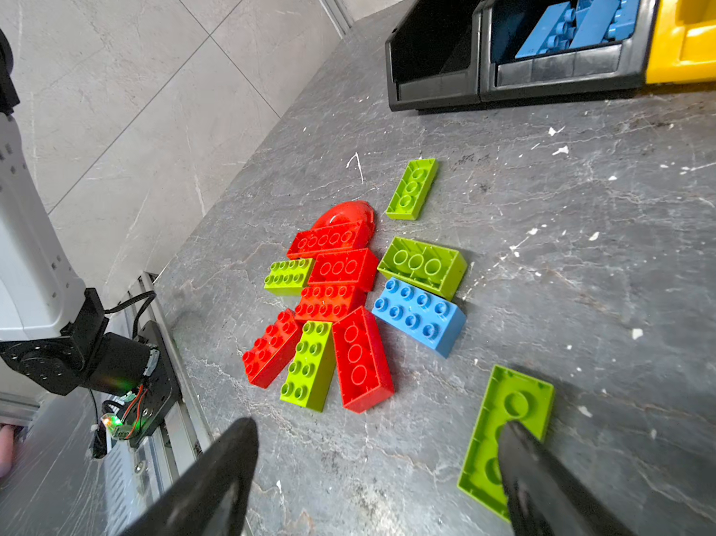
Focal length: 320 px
Q1. Which way should the gripper move sideways to get away from the blue brick at pixel <431, 319>, left or right?
A1. left

Q2. relative to the blue brick at pixel <431, 319>, is the lime green lego at pixel <304, 390> left or right in the picture?
A2. left

Q3. Does the gripper move away from the lime brick at pixel <415, 183> when it travels right? Write 1 for yes and 0 for no.
A3. 0

Q4. If the robot picked up the lime green lego at pixel <304, 390>, which way would it have to carry it in the image to reach the lime brick at pixel <415, 183>, down or up?
A4. up

Q5. Say the robot moves its gripper 14 in forward in the direction it's pointing. Would the fingertips end up short of where they'd be level with the lime brick at pixel <415, 183>? Write 1 for yes and 0 for no.
A5. 0

Q6. If someone slid the blue brick at pixel <431, 319> over to the lime brick at pixel <415, 183>, would it travel up or down in the frame?
A6. up

